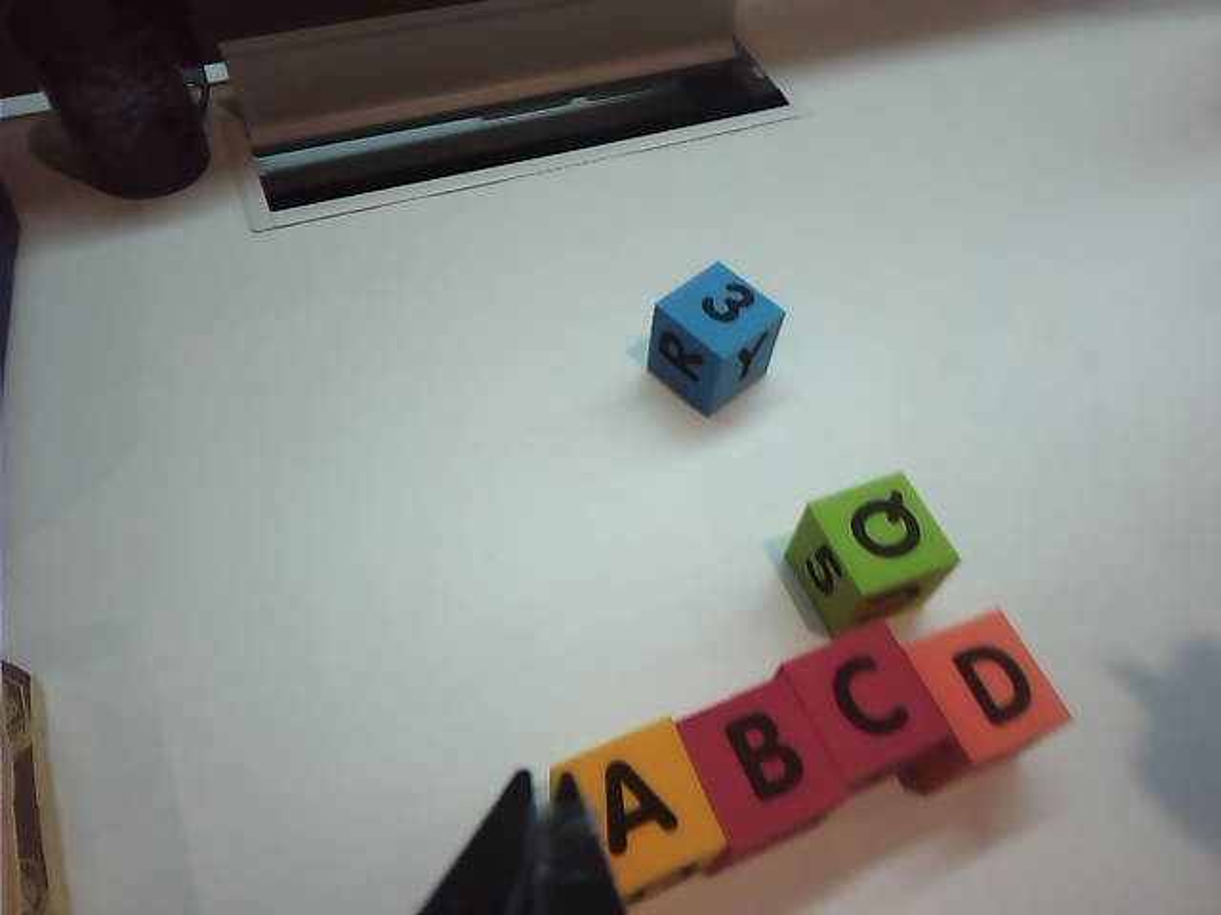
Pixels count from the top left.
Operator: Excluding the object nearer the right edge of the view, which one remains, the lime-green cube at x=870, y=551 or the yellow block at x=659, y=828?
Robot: The yellow block.
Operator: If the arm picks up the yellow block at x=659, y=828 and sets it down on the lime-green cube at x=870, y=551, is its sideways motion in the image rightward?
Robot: Yes.
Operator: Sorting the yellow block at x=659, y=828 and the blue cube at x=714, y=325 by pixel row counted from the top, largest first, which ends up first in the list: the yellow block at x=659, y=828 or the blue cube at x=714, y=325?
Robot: The yellow block.
